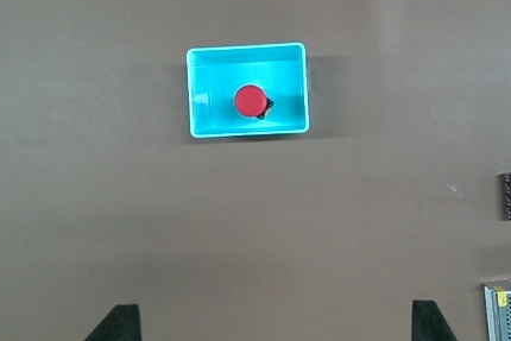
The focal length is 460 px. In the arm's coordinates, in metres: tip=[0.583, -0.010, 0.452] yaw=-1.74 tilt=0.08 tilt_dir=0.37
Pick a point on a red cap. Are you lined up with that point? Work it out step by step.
Red cap: at (250, 101)
Where the gripper would land: (315, 178)
Offset right in the picture: about -0.072 m
Offset up in the picture: about 0.101 m
Picture right, in the arm's axes = (cos(yaw), sin(yaw)) = (cos(-1.74), sin(-1.74)) = (-0.168, -0.986)
Picture up, in the arm's axes = (-sin(yaw), cos(yaw)) = (0.986, -0.168)
Move = offset right * picture right + offset up * picture up = -0.072 * (-0.168, -0.986) + 0.101 * (0.986, -0.168) = (0.112, 0.054) m
Goal = tip + move = (0.583, -0.010) + (0.112, 0.054) = (0.695, 0.044) m
Length of the move = sqrt(0.112^2 + 0.054^2) = 0.124 m
Lined up (within 0.02 m)? 0.124 >= 0.02, so no
